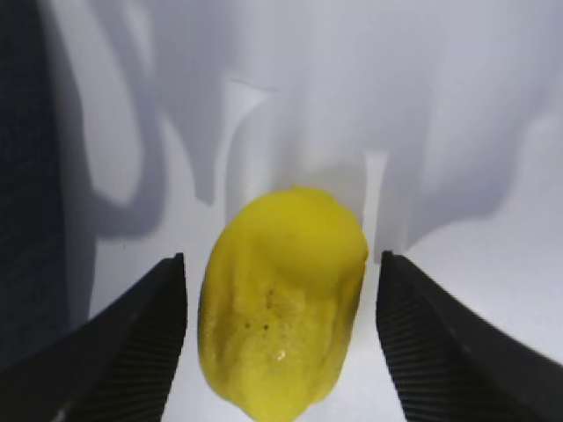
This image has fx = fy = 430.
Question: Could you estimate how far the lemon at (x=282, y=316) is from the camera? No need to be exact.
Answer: 101 mm

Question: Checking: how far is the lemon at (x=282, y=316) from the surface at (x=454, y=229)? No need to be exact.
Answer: 62 mm

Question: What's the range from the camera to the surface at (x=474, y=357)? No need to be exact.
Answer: 72 mm

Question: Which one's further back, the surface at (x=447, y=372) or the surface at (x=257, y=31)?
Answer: The surface at (x=257, y=31)

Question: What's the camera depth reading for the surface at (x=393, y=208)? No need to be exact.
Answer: 134 mm

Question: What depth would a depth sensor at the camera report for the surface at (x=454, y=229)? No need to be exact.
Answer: 130 mm

